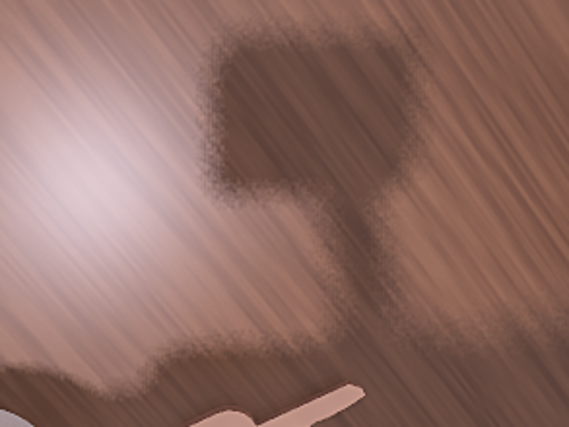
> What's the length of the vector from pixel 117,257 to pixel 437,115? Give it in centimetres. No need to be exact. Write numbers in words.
Ten centimetres
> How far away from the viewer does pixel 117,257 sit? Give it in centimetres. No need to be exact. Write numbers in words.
Fifteen centimetres
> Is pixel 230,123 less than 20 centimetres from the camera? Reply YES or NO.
YES
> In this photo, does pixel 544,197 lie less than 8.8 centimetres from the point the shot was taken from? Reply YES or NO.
NO
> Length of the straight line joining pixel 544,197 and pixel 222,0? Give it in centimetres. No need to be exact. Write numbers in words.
Ten centimetres
